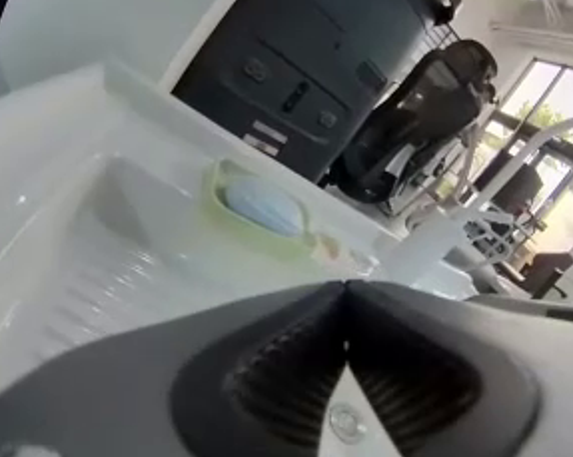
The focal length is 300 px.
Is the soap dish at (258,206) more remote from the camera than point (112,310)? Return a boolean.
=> True
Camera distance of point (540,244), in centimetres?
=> The depth is 456.0 cm.
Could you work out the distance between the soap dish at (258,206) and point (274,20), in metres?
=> They're about 0.446 m apart.
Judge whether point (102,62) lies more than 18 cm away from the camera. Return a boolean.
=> True
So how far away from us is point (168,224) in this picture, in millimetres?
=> The depth is 256 mm.
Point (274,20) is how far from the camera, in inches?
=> Estimated at 19.8 in.
